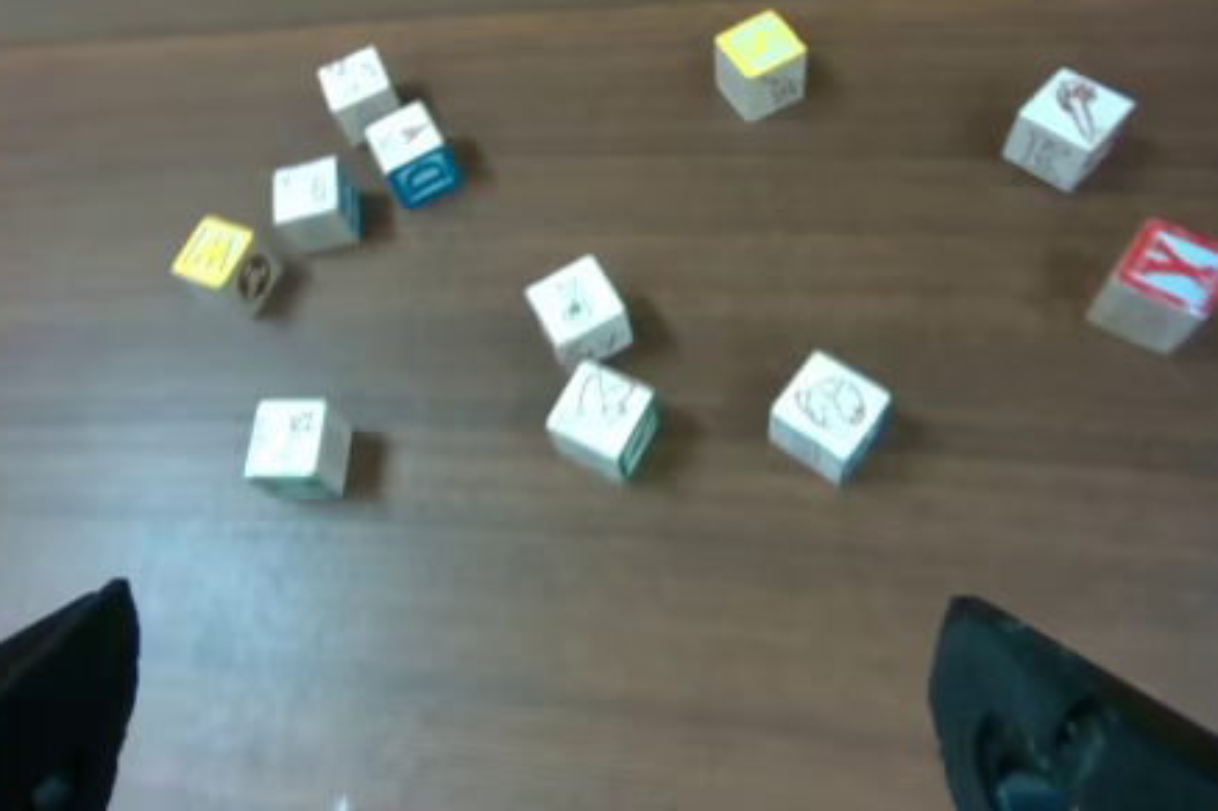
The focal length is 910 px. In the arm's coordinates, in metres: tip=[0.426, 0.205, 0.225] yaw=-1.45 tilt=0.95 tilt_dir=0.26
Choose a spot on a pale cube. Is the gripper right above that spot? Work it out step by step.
Pale cube: at (578, 305)
Where the gripper would land: (666, 758)
Error right in the picture: about -0.023 m
Error up in the picture: about 0.155 m
Picture right, in the arm's axes = (cos(yaw), sin(yaw)) = (cos(-1.45), sin(-1.45)) = (0.121, -0.993)
Picture up, in the arm's axes = (-sin(yaw), cos(yaw)) = (0.993, 0.121)
Move = error right * picture right + error up * picture up = -0.023 * (0.121, -0.993) + 0.155 * (0.993, 0.121) = (0.151, 0.042) m
Target = tip + move = (0.426, 0.205) + (0.151, 0.042) = (0.577, 0.247) m
Length of the move = sqrt(0.151^2 + 0.042^2) = 0.157 m
Lined up (within 0.02 m)? 0.157 >= 0.02, so no
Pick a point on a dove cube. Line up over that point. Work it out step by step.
Dove cube: at (1160, 296)
Where the gripper would land: (666, 758)
Error right in the picture: about 0.177 m
Error up in the picture: about 0.139 m
Picture right, in the arm's axes = (cos(yaw), sin(yaw)) = (cos(-1.45), sin(-1.45)) = (0.121, -0.993)
Picture up, in the arm's axes = (-sin(yaw), cos(yaw)) = (0.993, 0.121)
Move = error right * picture right + error up * picture up = 0.177 * (0.121, -0.993) + 0.139 * (0.993, 0.121) = (0.159, -0.159) m
Target = tip + move = (0.426, 0.205) + (0.159, -0.159) = (0.585, 0.046) m
Length of the move = sqrt(0.159^2 + (-0.159)^2) = 0.225 m
Already lined up (within 0.02 m)? 0.225 >= 0.02, so no
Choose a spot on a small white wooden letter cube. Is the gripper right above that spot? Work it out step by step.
Small white wooden letter cube: at (831, 408)
Where the gripper would land: (666, 758)
Error right in the picture: about 0.064 m
Error up in the picture: about 0.107 m
Picture right, in the arm's axes = (cos(yaw), sin(yaw)) = (cos(-1.45), sin(-1.45)) = (0.121, -0.993)
Picture up, in the arm's axes = (-sin(yaw), cos(yaw)) = (0.993, 0.121)
Move = error right * picture right + error up * picture up = 0.064 * (0.121, -0.993) + 0.107 * (0.993, 0.121) = (0.114, -0.051) m
Target = tip + move = (0.426, 0.205) + (0.114, -0.051) = (0.540, 0.154) m
Length of the move = sqrt(0.114^2 + (-0.051)^2) = 0.125 m
Lined up (within 0.02 m)? 0.125 >= 0.02, so no
